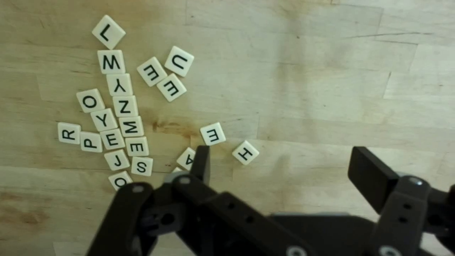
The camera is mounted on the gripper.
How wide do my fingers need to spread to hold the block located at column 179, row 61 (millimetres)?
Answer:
19 mm.
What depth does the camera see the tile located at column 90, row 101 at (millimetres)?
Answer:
223 mm.
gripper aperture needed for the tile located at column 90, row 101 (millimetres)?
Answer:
20 mm.
